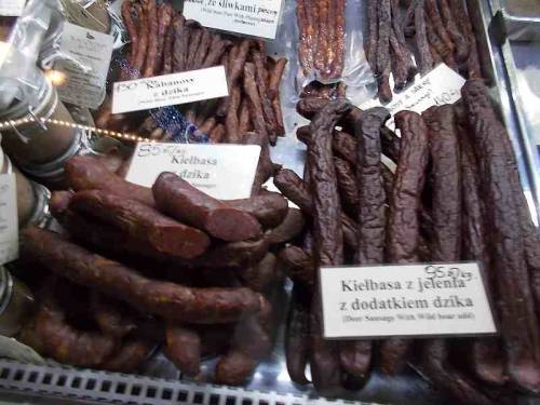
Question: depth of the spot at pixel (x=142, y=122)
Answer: Around 30.8 inches.

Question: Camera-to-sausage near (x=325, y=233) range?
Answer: About 25.6 inches from the camera.

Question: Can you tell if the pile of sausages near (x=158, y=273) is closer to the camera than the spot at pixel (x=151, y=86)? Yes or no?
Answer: Yes

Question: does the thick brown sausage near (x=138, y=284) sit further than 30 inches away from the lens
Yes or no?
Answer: No

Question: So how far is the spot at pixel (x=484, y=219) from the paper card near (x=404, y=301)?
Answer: They're about 4.4 inches apart.

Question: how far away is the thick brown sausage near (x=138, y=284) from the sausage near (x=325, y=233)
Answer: Straight line: 6.3 inches.

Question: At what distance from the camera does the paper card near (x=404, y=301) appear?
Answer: 23.1 inches, roughly.

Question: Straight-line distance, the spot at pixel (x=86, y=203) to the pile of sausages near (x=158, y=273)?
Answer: 3.1 inches

